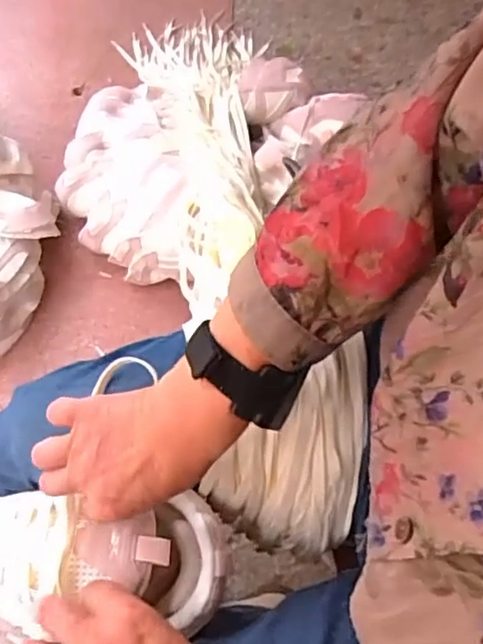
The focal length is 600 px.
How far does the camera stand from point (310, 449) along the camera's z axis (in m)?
0.435

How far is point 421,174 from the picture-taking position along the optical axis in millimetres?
265

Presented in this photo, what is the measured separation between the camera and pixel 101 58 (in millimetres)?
1079

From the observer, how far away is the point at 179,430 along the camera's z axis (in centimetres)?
35.8

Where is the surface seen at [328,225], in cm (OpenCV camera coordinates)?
(4.2, -5.0, 30.1)

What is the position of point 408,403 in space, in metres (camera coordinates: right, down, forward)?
(0.078, 0.036, 0.311)

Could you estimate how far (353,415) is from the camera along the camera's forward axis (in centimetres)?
43.6

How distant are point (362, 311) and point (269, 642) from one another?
0.779 ft

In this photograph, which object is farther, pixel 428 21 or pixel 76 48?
pixel 428 21

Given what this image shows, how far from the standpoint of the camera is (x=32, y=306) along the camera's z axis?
2.811ft

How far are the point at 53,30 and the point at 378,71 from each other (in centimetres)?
64.0

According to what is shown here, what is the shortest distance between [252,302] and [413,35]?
1.066m

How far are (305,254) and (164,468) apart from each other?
0.155m

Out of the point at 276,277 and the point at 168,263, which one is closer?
the point at 276,277

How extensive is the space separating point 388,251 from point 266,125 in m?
0.698

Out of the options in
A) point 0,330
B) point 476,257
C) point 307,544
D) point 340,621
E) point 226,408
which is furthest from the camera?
point 0,330

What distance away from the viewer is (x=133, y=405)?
0.373 m

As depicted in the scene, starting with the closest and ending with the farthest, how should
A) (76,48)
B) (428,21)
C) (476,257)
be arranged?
(476,257) < (76,48) < (428,21)

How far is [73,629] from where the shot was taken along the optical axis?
1.141 ft

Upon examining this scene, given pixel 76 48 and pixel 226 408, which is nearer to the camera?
pixel 226 408

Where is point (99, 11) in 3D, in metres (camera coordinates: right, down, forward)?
(-0.292, -0.646, 1.133)

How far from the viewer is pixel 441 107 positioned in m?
0.256

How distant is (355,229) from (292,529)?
258 millimetres
